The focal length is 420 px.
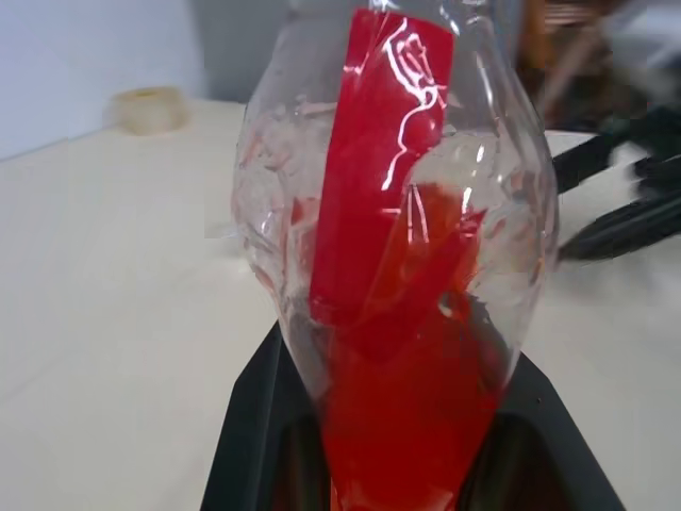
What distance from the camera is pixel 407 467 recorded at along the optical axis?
0.199 ft

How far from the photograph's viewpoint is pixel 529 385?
0.066 metres

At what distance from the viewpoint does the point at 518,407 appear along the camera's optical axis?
0.062 m

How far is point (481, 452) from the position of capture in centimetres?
6.2

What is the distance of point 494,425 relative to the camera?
6.2cm

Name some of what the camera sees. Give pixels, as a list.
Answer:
- drink (410,427)

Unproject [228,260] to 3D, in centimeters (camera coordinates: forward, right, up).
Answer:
(33.1, -8.8, -0.3)

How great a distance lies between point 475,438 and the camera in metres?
0.062

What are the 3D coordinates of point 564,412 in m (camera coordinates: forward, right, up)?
(0.062, 0.034, -0.023)

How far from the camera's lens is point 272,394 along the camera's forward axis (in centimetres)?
6.2

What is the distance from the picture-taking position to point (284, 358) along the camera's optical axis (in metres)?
0.068

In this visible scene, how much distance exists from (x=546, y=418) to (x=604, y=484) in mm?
10
